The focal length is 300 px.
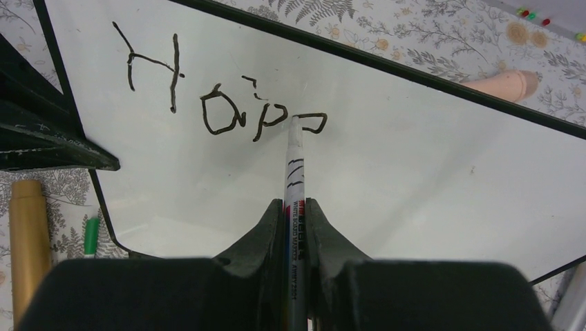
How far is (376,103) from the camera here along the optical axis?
17.4 centimetres

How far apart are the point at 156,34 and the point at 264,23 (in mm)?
59

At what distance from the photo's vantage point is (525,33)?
1.583ft

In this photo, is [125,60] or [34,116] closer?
[125,60]

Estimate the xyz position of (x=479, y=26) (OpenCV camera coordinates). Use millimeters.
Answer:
(293, -228, 472)

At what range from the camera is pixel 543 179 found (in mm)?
199

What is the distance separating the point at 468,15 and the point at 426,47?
99mm

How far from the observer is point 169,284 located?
0.031m

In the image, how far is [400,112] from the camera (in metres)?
0.176

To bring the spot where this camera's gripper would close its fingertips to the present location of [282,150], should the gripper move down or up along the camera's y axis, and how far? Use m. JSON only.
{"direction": "up", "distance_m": 0.031}

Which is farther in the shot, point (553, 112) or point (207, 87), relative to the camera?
point (553, 112)

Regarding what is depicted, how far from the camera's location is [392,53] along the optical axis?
1.458 feet

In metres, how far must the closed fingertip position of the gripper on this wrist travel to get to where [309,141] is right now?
0.061

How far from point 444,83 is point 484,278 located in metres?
0.155

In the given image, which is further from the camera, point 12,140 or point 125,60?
point 12,140

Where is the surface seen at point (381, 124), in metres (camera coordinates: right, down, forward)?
(0.053, -0.027, 0.184)

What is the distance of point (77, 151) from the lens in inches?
8.47

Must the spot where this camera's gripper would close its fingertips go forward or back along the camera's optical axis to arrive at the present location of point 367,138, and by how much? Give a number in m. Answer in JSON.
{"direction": "forward", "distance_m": 0.042}

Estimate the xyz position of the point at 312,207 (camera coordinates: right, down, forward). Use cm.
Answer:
(0.7, 1.6, 12.3)

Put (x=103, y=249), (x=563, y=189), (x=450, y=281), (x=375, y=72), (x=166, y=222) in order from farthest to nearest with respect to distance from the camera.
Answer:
(x=103, y=249)
(x=166, y=222)
(x=563, y=189)
(x=375, y=72)
(x=450, y=281)

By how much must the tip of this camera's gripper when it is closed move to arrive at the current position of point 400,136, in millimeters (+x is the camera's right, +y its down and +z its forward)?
(67, -39, 39)

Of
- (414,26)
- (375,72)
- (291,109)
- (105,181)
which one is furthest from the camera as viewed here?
(414,26)

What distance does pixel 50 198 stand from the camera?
1.170 feet

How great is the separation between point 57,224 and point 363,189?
0.365 metres

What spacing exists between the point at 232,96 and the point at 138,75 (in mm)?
57

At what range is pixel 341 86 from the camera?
16.9 centimetres

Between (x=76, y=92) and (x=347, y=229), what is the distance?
22.2 centimetres
